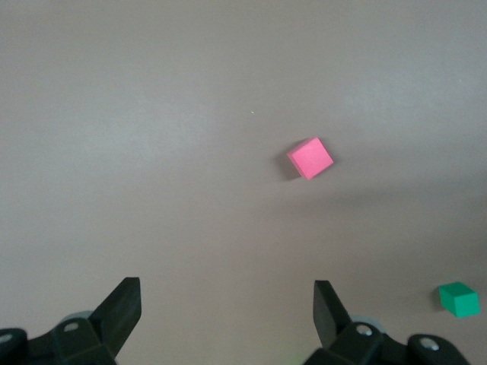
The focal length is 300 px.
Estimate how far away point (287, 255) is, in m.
0.65
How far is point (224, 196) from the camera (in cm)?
63.0
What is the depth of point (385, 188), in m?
0.63
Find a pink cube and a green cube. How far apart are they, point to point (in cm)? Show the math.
Pink cube: pixel (310, 157), depth ≈ 56.4 cm
Green cube: pixel (459, 299), depth ≈ 62.0 cm
Gap across the image ≈ 44.3 cm
Depth gap = 62.0 - 56.4 = 5.6 cm
Distance = √(gap across the image² + depth gap²) = √(44.3² + 5.6²) = 44.7 cm
